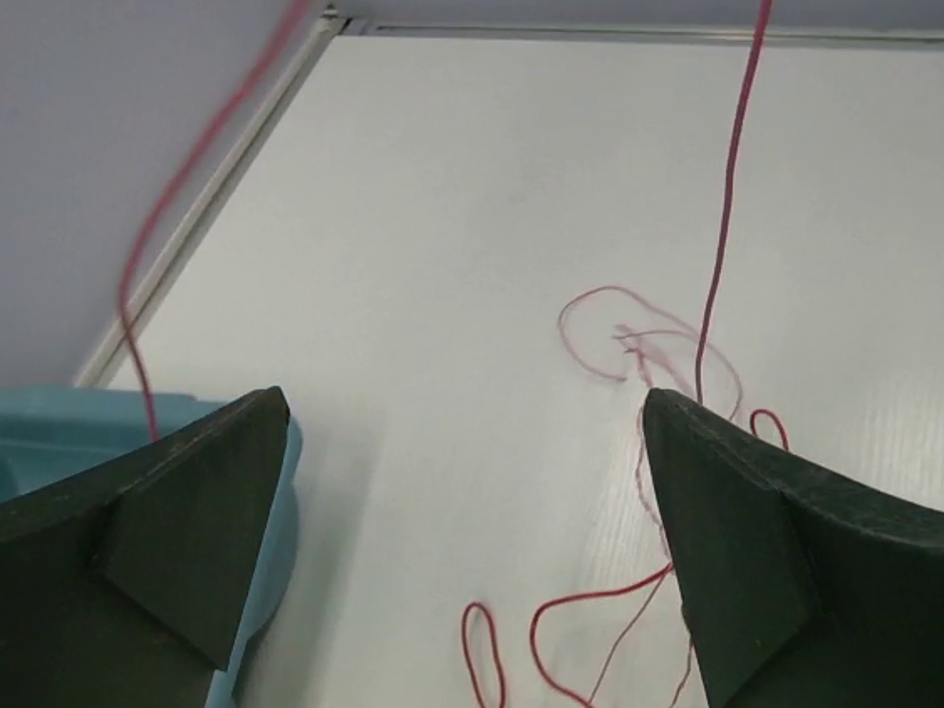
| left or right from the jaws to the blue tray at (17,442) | left |
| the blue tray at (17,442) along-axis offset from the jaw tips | 6 inches |
